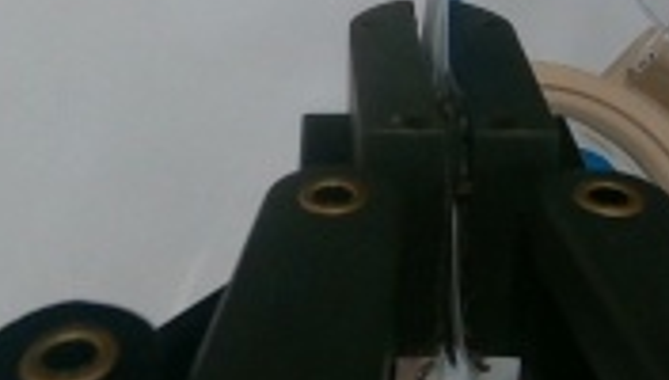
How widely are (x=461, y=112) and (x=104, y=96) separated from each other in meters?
0.187

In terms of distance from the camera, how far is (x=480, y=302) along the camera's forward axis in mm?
91

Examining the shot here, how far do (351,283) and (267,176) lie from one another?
0.620 feet

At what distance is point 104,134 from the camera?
0.834 feet

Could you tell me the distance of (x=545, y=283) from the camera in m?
0.080

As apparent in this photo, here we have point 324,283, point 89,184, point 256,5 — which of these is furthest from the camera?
point 256,5

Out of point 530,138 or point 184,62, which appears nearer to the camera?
point 530,138

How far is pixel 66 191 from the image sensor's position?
0.815ft

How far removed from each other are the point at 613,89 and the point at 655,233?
0.344 ft

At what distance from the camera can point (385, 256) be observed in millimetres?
72

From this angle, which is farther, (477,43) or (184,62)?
(184,62)

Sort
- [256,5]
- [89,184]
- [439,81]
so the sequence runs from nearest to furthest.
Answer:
1. [439,81]
2. [89,184]
3. [256,5]

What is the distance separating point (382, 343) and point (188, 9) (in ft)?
0.737

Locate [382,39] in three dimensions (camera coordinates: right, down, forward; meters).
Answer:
(0.006, -0.020, 0.110)

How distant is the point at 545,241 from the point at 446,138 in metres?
0.017

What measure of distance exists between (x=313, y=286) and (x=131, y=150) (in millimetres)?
196

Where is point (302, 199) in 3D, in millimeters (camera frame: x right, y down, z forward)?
(-3, 1, 80)

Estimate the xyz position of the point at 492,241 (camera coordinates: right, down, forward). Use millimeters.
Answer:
(17, 5, 89)

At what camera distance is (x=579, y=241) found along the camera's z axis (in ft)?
0.237

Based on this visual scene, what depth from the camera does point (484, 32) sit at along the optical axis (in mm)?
113

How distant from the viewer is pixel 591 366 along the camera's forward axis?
7.2 centimetres

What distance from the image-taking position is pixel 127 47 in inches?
10.37
